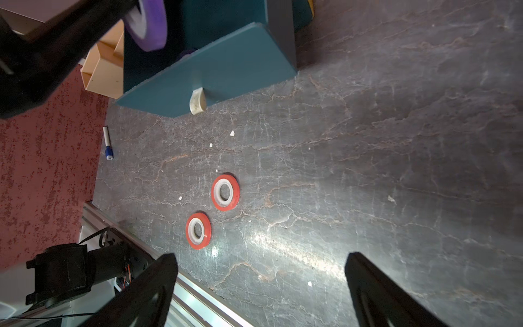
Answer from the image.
Question: The red roll at <198, 218> — how far ahead of the fingertips along the approach axis? Tell me briefly.
Answer: 0.170 m forward.

Question: Is the red roll at <198, 218> leftward or rightward of the gripper? Tell me briefly.
Answer: Left for the red roll at <198, 218>.

